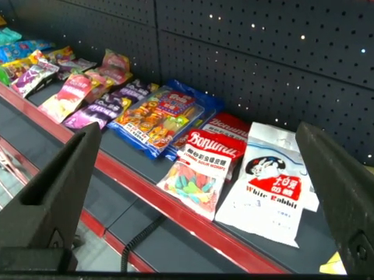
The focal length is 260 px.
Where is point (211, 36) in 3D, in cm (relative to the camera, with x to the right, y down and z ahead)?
(5.7, -23.6, 58.6)

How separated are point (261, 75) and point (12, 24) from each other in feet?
3.824

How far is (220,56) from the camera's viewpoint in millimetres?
603

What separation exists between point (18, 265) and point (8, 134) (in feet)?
4.362

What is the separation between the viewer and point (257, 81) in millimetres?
587

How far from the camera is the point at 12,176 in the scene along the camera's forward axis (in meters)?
1.071

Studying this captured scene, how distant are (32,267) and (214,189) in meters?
0.435

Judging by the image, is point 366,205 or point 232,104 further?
point 232,104

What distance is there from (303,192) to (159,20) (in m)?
0.512

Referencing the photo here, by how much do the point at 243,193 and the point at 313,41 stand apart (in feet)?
1.000

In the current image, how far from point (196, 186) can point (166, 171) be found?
0.263 ft

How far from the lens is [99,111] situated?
0.658 m

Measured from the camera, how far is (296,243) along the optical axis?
1.419ft

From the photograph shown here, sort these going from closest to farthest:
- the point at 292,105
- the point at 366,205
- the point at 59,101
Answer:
1. the point at 366,205
2. the point at 292,105
3. the point at 59,101

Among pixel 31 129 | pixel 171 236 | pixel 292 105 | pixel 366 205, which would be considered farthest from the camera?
pixel 31 129

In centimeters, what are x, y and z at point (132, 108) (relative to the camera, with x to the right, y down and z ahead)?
(-13.6, -7.8, 64.0)

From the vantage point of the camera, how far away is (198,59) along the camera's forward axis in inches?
25.33

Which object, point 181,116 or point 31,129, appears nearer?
point 181,116

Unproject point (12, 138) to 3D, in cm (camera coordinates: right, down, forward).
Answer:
(-77.7, -0.5, 112.4)

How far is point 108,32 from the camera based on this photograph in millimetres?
785

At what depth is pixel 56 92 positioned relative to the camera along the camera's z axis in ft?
2.486

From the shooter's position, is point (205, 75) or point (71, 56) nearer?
point (205, 75)

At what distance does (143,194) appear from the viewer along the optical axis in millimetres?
533
